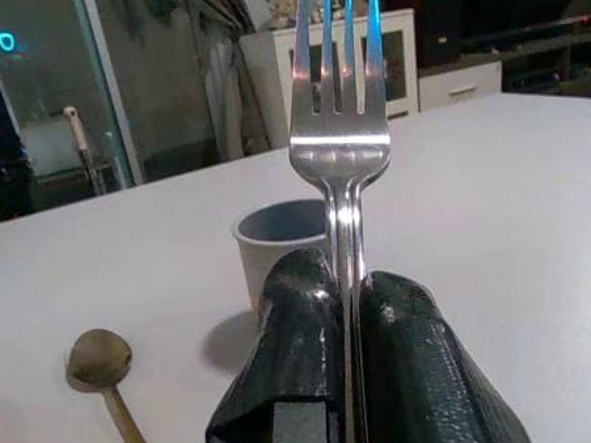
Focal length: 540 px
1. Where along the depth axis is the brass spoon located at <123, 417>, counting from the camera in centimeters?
31.0cm
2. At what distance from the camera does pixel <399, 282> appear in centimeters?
8.5cm
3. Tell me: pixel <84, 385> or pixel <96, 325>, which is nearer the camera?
pixel <84, 385>
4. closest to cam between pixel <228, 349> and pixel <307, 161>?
pixel <307, 161>
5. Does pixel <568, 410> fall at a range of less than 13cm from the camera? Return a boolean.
false
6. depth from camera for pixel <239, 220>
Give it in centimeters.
38.0cm
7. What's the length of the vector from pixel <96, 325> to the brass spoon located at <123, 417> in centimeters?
13.0cm
